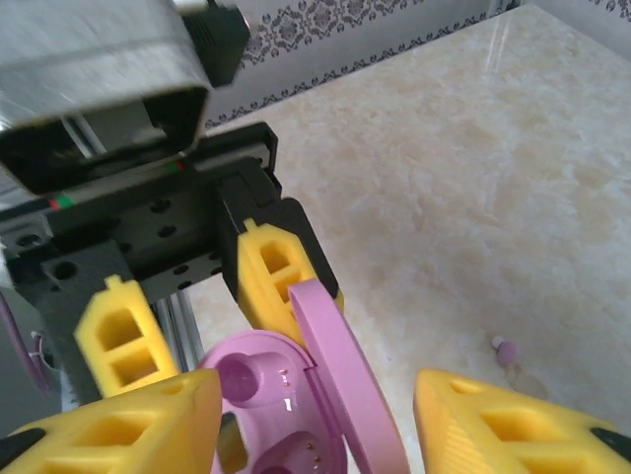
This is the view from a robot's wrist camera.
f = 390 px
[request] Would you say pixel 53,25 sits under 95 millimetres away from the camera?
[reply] yep
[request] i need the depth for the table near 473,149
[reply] about 518 millimetres
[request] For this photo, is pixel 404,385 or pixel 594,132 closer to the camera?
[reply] pixel 404,385
